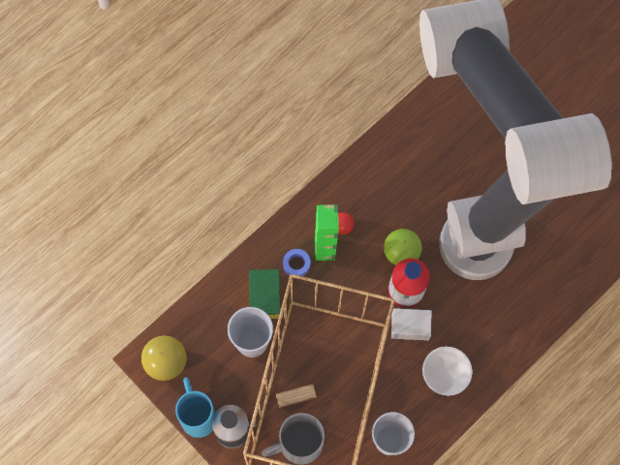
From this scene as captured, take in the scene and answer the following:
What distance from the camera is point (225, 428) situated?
2.080 meters

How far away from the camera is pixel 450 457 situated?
3.006m

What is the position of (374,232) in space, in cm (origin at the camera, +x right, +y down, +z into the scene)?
(12.6, 0.1, 232.3)

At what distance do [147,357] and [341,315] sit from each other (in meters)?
0.374

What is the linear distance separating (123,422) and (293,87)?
1025 mm

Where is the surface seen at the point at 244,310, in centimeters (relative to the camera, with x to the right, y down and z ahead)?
(-11.9, 14.2, 216.3)

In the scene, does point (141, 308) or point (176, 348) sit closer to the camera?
point (176, 348)

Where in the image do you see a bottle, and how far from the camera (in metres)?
(231, 426), 2.063 metres

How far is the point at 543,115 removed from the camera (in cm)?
167.8

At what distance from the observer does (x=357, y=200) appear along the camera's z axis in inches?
92.27

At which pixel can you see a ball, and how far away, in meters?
[345, 223], 2.284 meters

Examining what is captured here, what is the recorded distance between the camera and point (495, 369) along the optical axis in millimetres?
2243

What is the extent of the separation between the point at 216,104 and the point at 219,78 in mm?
77

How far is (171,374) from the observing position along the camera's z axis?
217.7 centimetres

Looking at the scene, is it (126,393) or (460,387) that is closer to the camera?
(460,387)

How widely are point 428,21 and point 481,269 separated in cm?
59.0

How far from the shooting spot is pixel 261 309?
87.84 inches

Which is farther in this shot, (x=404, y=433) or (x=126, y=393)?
(x=126, y=393)

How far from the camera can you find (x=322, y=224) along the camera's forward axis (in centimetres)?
211.6
